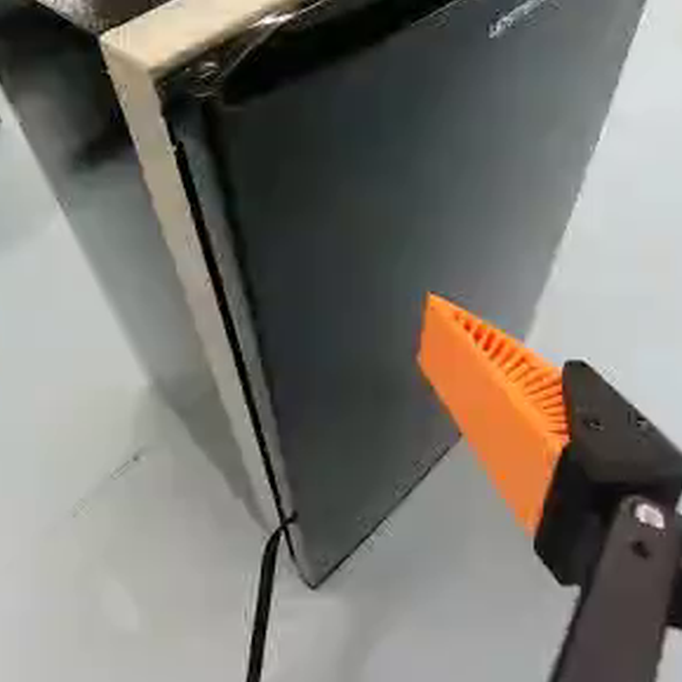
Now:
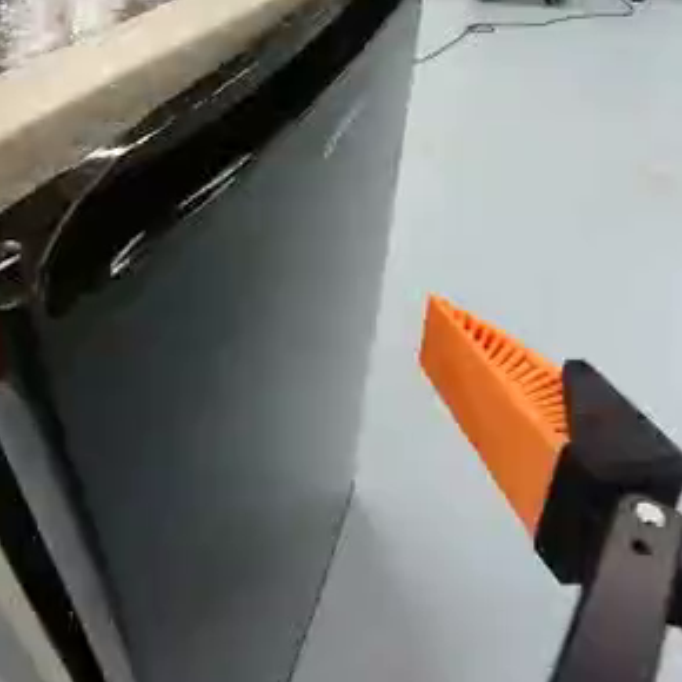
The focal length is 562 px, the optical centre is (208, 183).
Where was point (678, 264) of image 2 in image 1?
out of view
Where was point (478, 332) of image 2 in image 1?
on the gripper
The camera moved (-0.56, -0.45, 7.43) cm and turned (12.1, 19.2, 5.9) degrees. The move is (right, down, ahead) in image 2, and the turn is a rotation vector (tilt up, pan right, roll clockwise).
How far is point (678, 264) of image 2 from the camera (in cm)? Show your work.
In image 1: out of view, so can't triangulate
Depth by eye ≈ 127.2 cm
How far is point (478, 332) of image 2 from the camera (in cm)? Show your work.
In image 1: it moves with the camera, so can't triangulate
Depth by eye ≈ 15.7 cm
